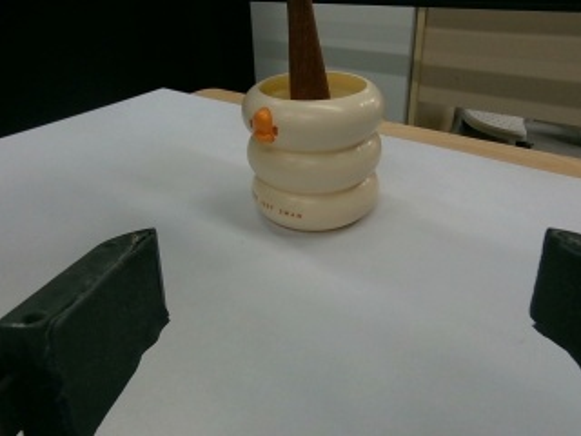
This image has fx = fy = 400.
### What is the depth value of the surface at 289,242 in inches? Roughly is fine.
12 in, roughly.

### How much more distant than the surface at 62,168 is the surface at 511,138 in inches? Roughly is fine.
The surface at 511,138 sits 51 in further back.

### Find the distance between the surface at 502,373 and the camera. Use inches. Roughly is fine.
Around 8 in.

### What's the camera's distance to the surface at 251,217 in inches? Roughly is fine.
Somewhere near 13 in.

### From this vantage point, how far off is the surface at 147,298 in inches? Roughly is fine.
Around 3 in.

### Camera-to-surface at 400,102 range in inches? Roughly is fine.
I'd say 58 in.

### How far off is the surface at 400,102 from the surface at 502,373 in inches? Roughly is fine.
They're about 56 in apart.

